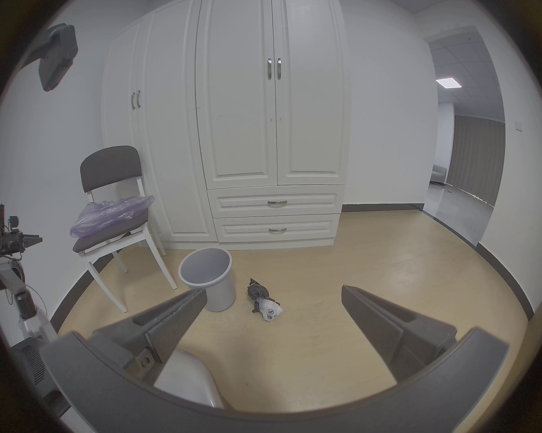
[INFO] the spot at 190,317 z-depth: 0.068 meters
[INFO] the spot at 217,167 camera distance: 0.729 meters
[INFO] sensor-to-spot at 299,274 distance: 0.788 meters
